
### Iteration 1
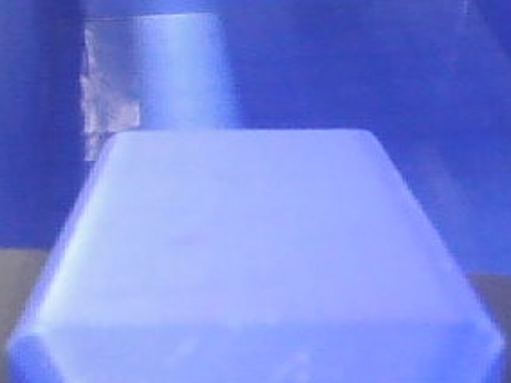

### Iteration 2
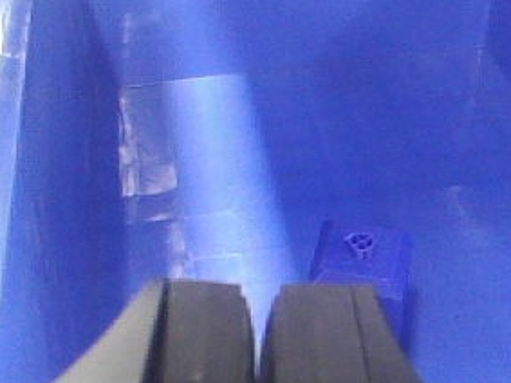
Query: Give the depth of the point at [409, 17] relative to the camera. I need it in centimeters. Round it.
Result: Roughly 66 centimetres.
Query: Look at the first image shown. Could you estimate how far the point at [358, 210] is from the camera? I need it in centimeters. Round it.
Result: Roughly 10 centimetres.
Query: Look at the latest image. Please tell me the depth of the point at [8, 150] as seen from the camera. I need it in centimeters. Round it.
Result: Roughly 35 centimetres.
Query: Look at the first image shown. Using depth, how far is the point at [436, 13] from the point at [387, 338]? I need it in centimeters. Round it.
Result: Roughly 58 centimetres.
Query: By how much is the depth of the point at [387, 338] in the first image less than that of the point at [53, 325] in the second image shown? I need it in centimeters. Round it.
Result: 30 centimetres.
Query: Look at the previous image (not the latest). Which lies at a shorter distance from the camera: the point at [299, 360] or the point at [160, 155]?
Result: The point at [299, 360].
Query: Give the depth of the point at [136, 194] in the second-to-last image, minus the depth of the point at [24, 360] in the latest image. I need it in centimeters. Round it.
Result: -21 centimetres.
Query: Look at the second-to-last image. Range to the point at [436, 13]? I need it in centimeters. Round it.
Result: Roughly 63 centimetres.
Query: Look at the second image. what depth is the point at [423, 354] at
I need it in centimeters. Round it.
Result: Roughly 47 centimetres.
